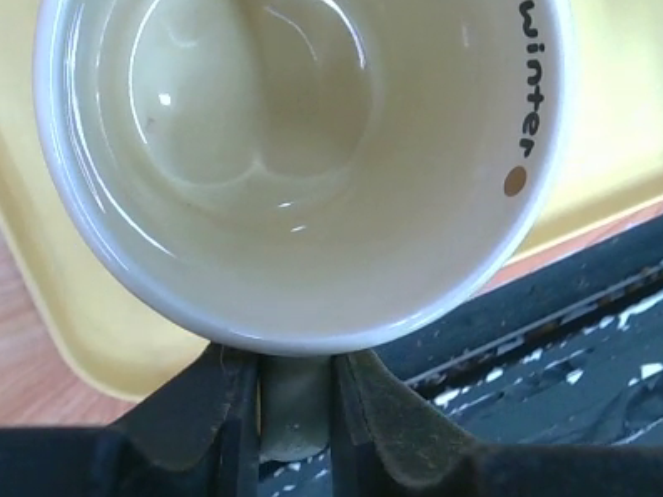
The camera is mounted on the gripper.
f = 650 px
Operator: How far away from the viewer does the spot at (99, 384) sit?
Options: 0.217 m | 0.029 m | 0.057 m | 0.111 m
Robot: 0.217 m
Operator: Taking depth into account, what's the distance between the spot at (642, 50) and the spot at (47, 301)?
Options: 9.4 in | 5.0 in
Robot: 9.4 in
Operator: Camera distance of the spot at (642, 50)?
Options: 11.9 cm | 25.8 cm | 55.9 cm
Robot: 25.8 cm
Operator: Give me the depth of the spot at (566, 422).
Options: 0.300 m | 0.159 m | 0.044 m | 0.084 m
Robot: 0.300 m
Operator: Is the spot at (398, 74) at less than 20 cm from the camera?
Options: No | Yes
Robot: Yes
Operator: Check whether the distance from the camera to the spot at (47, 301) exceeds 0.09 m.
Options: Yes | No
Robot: Yes
